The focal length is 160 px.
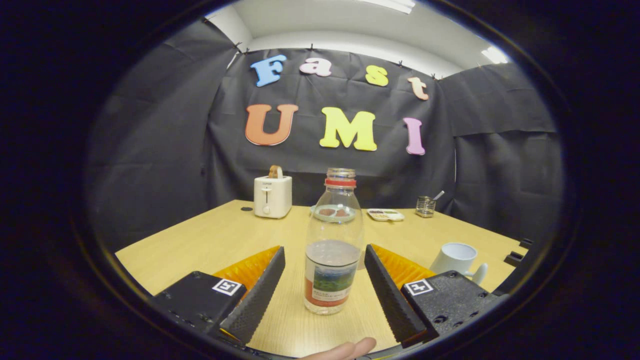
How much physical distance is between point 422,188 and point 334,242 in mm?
1067

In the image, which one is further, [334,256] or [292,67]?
[292,67]

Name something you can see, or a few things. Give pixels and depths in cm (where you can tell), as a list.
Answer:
- bottle [333, 240]: 14.1 cm
- small tray [385, 215]: 67.8 cm
- glass holder [425, 206]
- white cup [456, 258]
- counter [200, 240]: 32.5 cm
- toaster [272, 195]: 57.3 cm

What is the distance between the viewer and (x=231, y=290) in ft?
0.191

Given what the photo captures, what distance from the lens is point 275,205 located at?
0.580 meters

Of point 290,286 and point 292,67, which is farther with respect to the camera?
point 292,67

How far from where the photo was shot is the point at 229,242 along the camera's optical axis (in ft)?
1.157

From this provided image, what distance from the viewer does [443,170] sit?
988 mm

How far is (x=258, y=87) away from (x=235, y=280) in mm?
1207

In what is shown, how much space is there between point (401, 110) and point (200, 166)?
138.6 centimetres

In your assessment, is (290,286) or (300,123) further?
(300,123)

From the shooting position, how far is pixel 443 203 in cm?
100.1

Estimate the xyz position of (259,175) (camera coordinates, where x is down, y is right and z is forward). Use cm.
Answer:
(-7.2, -36.9, 86.8)

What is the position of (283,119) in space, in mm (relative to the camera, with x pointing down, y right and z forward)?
(-452, -247, 874)

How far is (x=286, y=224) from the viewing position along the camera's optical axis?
54.6 cm

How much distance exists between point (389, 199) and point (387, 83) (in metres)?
0.983

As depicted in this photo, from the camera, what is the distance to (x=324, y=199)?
15.5 cm

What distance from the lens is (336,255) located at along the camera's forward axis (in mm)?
137
